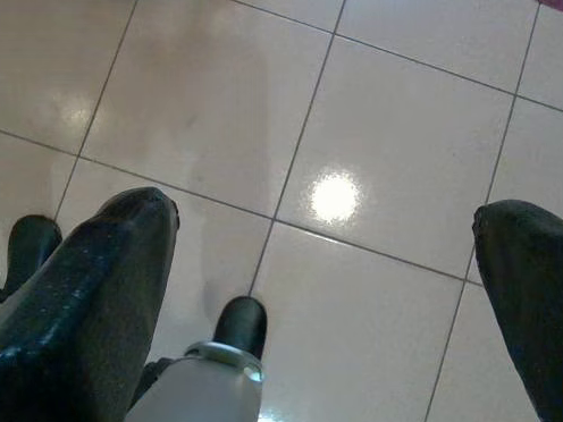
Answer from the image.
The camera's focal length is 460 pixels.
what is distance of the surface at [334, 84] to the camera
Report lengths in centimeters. 67.0
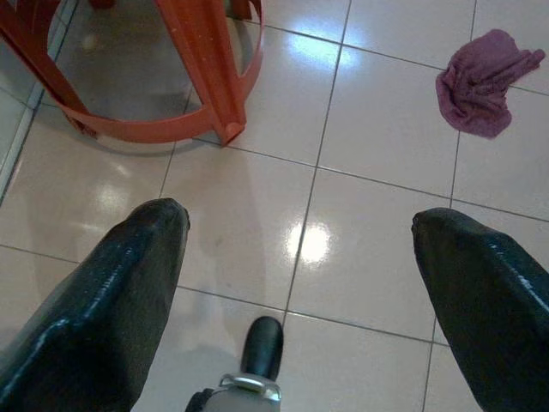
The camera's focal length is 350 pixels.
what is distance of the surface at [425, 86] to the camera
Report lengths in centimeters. 77.1
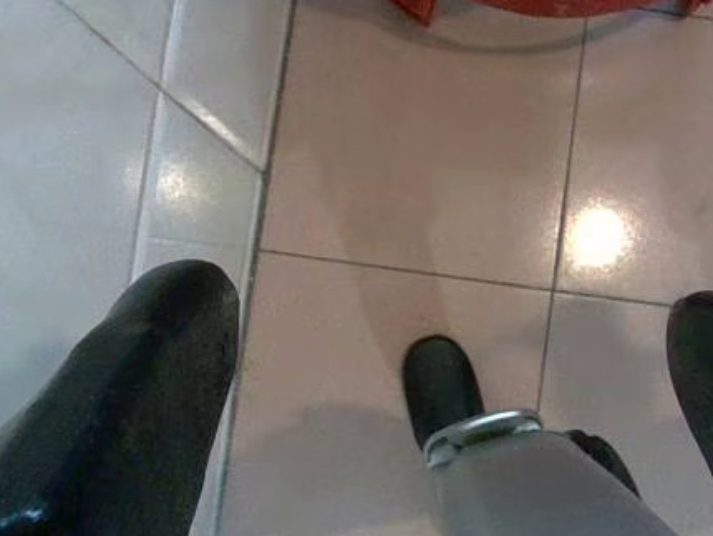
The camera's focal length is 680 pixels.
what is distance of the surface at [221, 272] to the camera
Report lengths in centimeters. 11.2
